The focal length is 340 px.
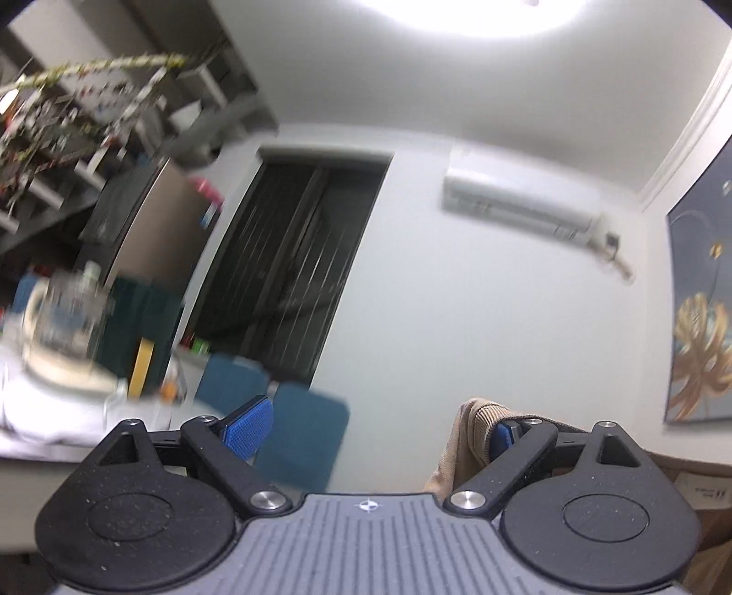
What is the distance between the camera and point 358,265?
1671 millimetres

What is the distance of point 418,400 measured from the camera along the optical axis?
1.442 m

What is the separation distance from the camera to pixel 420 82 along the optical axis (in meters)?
1.358

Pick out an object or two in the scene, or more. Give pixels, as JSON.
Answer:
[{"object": "ribbed garment", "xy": [471, 439]}]

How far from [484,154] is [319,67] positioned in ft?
3.193

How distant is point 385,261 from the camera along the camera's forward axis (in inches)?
65.01

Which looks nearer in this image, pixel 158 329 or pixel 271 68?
pixel 158 329

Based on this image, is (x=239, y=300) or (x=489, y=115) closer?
(x=489, y=115)

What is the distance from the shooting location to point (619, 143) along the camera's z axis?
1.196m

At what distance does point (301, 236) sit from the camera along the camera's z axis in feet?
6.200

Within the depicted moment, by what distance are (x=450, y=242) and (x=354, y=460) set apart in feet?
3.678

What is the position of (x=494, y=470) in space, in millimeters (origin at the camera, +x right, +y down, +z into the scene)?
(29, 36, 70)

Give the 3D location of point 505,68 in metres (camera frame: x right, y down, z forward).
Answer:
(0.595, -1.087, 1.106)

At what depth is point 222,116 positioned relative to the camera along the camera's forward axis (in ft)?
5.538

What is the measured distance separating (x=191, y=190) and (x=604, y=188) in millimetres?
2370

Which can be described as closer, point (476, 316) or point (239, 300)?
point (476, 316)

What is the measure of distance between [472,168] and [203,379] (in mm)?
1690

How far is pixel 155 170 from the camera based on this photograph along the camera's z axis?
4.625ft
